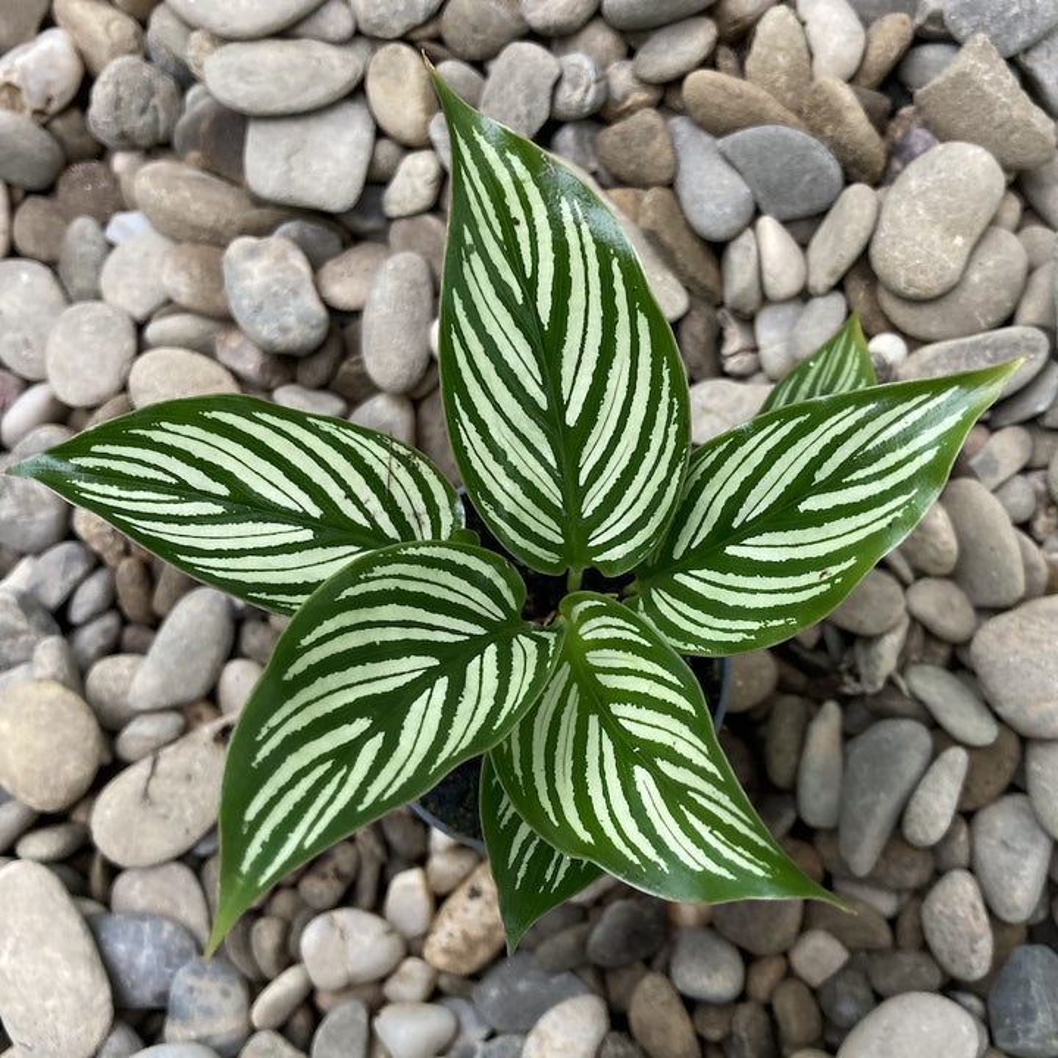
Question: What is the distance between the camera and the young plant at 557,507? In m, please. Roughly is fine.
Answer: approx. 0.40 m

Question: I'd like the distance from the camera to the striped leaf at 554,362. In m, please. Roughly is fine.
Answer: approx. 0.37 m

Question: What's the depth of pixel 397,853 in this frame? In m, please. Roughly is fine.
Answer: approx. 0.55 m

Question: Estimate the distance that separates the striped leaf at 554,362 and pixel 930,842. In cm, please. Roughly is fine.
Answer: approx. 24 cm

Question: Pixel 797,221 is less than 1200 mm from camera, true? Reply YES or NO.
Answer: YES

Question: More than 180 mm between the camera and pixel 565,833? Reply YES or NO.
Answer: YES

